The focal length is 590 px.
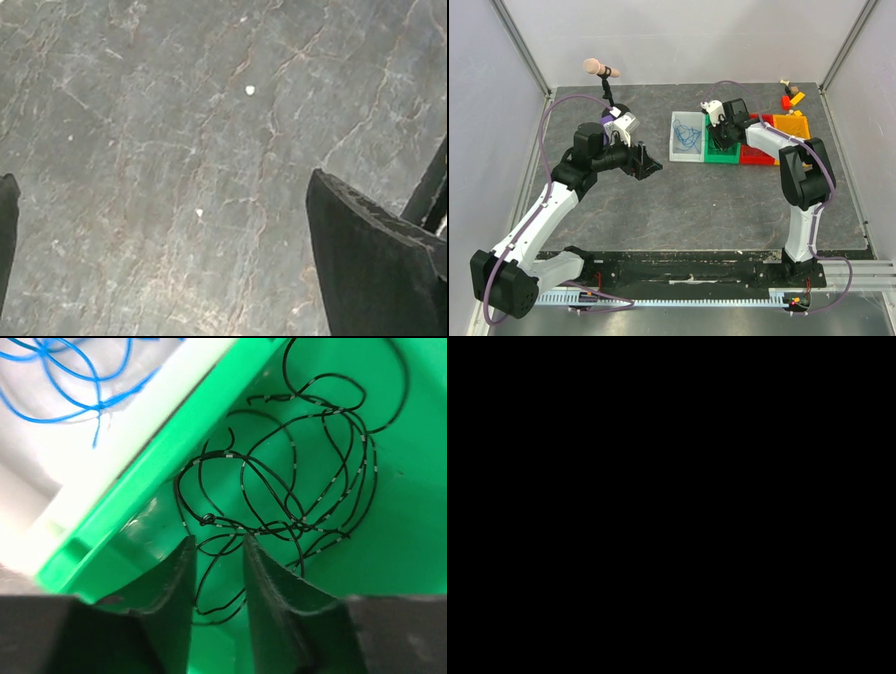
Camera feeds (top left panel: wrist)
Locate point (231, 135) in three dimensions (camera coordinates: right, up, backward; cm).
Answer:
(0.5, 2.3, -41.6)

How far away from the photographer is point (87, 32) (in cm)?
38.2

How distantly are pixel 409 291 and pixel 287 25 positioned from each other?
15.22 inches

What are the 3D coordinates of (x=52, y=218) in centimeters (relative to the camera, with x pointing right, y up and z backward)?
(-10.3, -3.0, -35.2)

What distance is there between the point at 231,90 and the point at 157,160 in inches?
3.09

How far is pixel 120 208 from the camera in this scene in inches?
14.60

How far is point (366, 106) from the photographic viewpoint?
0.47 metres

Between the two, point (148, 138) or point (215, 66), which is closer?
point (148, 138)

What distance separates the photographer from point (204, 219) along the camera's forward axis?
0.40 metres

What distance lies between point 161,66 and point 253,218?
121 millimetres

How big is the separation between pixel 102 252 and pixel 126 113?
0.09 metres

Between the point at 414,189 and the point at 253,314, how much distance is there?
17.1 centimetres

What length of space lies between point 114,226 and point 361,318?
27.0 centimetres

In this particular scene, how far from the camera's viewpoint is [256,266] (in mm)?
406

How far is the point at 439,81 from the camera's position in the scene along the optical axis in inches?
20.26

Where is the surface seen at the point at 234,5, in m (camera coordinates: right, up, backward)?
(0.008, 0.121, -0.438)

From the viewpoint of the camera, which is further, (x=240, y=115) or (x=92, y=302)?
(x=240, y=115)

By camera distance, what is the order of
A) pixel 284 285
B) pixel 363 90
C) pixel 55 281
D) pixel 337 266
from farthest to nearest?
1. pixel 363 90
2. pixel 284 285
3. pixel 55 281
4. pixel 337 266

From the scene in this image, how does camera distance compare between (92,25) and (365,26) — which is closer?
(92,25)

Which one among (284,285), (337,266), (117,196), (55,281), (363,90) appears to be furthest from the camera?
(363,90)

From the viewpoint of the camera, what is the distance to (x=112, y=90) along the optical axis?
382mm

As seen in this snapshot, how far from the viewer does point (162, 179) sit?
38.7 cm

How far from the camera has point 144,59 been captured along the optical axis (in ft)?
1.30
